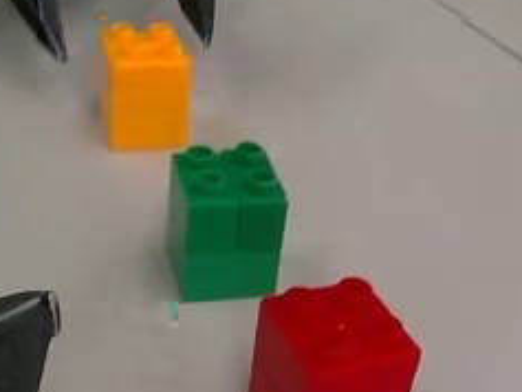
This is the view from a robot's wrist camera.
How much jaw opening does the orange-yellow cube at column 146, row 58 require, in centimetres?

Looks like 3.1 centimetres.

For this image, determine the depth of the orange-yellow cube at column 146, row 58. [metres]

0.319 metres from the camera.

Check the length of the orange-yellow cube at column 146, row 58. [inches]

It measures roughly 1.8 inches.

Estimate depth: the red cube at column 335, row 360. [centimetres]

Roughly 20.3 centimetres from the viewpoint.

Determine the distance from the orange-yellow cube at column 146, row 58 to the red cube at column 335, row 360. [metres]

Roughly 0.165 metres in a straight line.

